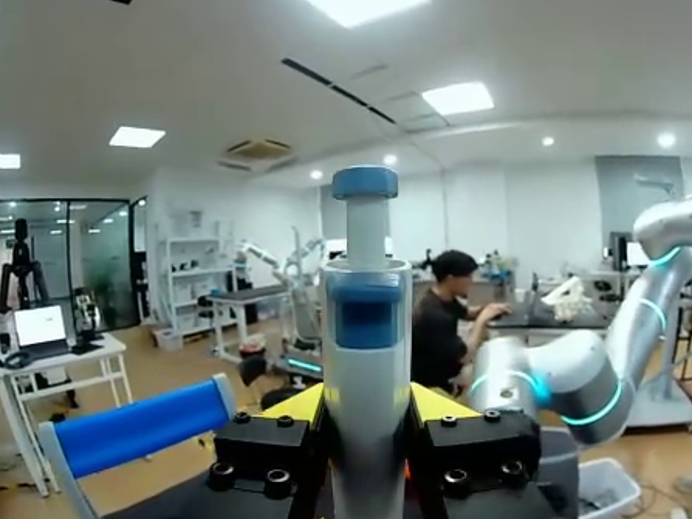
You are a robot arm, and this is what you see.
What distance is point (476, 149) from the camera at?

Approx. 428 cm.

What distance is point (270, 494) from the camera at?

Approx. 6 cm.

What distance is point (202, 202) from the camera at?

Approx. 482 cm.

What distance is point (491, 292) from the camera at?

Approx. 368 cm.

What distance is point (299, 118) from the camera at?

Approx. 332 cm.

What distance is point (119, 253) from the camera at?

Approx. 491 cm.

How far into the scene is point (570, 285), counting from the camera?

Approx. 199 cm.

